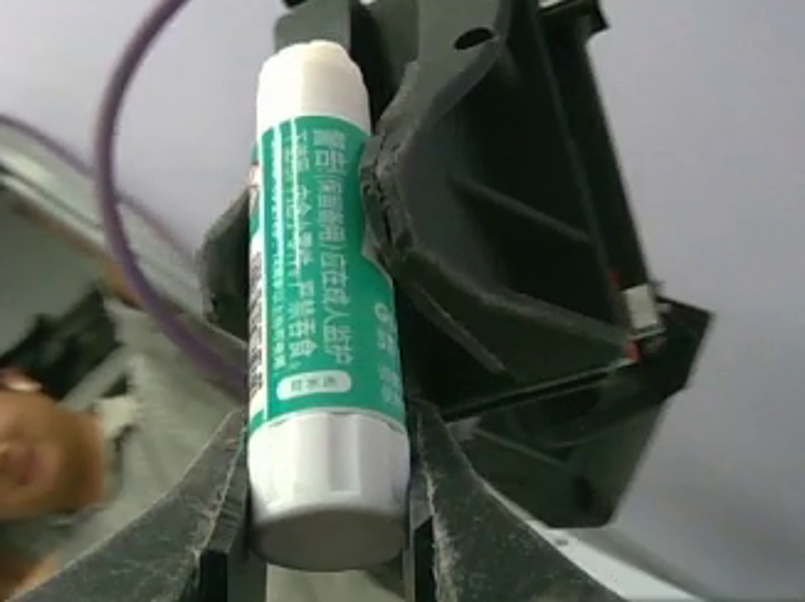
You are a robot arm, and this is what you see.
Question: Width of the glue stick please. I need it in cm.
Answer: 1.9 centimeters

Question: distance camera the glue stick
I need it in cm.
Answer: 11.3 centimeters

